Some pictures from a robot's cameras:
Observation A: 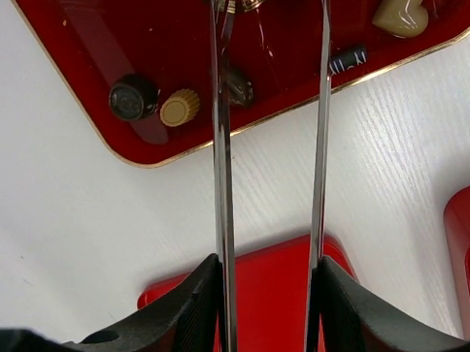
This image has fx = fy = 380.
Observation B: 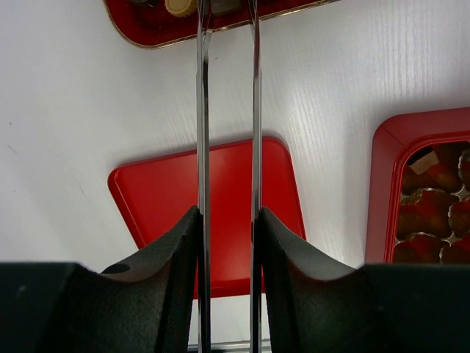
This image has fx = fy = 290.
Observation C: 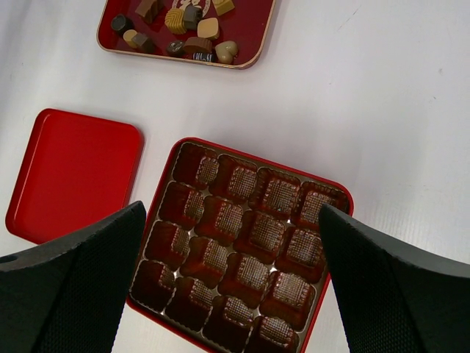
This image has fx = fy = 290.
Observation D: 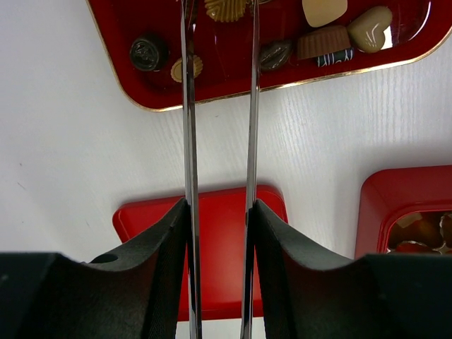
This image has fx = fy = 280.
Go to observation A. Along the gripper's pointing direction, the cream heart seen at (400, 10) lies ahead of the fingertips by 0.123 m.
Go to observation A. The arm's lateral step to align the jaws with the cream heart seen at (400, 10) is 0.068 m right.
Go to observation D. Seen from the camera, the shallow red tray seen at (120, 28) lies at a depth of 0.212 m.
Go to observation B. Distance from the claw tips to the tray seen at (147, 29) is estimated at 0.168 m.
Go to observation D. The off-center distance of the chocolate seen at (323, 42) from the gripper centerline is 0.069 m right.
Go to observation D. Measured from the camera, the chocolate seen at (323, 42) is 0.184 m away.
